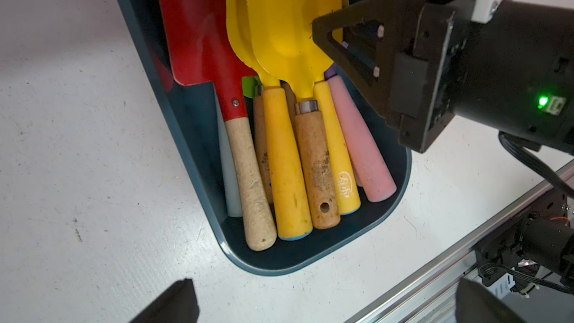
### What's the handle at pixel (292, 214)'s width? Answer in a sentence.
The handle at pixel (292, 214) has a width of 22 mm.

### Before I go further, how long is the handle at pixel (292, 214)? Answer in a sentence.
Along its longest axis, the handle at pixel (292, 214) measures 102 mm.

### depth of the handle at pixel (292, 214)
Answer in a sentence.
The scene depth at the handle at pixel (292, 214) is 197 mm.

